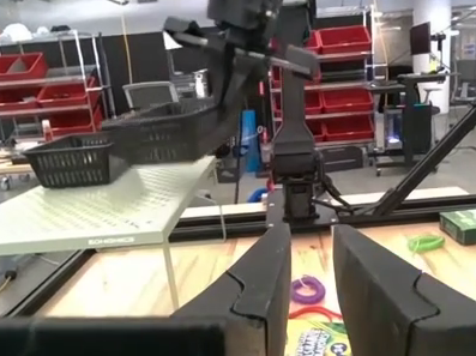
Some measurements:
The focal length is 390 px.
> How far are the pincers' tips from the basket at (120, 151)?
16.8 in.
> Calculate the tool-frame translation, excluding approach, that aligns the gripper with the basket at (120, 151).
8.1 in to the left / 3.1 in down.
